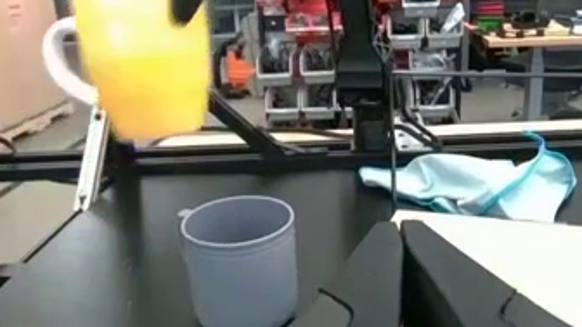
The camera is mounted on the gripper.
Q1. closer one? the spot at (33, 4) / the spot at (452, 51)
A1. the spot at (452, 51)

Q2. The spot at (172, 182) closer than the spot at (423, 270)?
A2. no

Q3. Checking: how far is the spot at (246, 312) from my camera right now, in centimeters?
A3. about 42.0 cm

